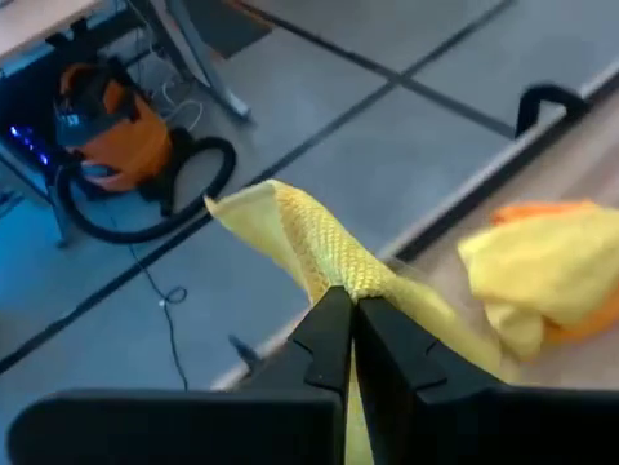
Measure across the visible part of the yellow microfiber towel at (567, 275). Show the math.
Physical size: about 17.7 cm
Edges: (531, 202), (595, 332)
Size in pixels = sqrt((595 - 531)^2 + (332 - 202)^2) = 145 px
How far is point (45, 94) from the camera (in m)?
2.14
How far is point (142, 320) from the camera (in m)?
1.83
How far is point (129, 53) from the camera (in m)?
2.83
